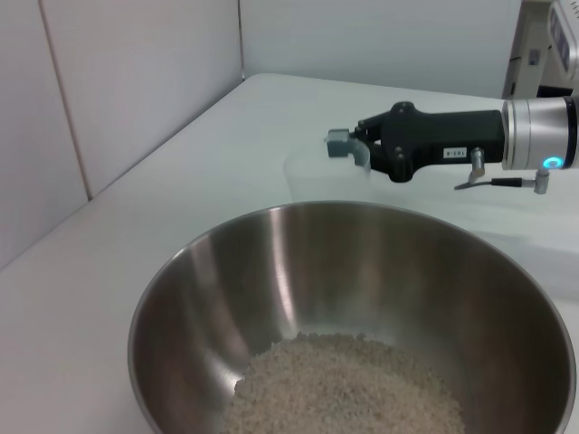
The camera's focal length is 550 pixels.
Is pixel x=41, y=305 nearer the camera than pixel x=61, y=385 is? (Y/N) N
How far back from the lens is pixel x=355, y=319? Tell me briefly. About 395 millimetres from the camera.
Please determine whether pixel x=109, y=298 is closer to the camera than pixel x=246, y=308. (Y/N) N
